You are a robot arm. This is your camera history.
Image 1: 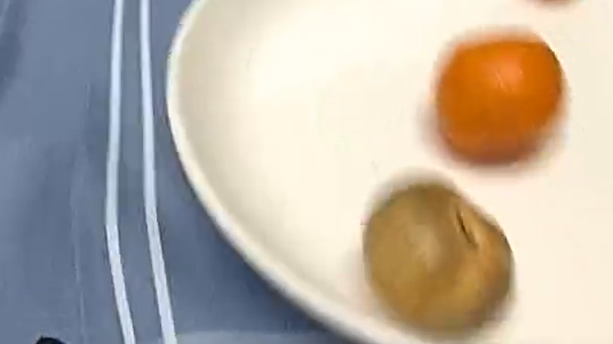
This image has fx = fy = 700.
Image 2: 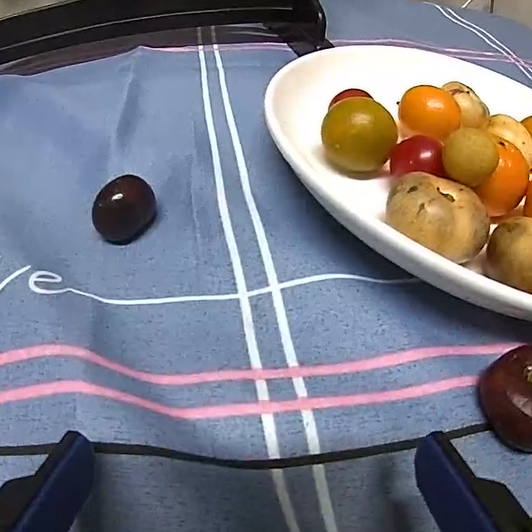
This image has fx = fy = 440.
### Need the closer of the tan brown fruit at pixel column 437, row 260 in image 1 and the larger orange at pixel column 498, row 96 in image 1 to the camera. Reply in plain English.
Closer: the tan brown fruit

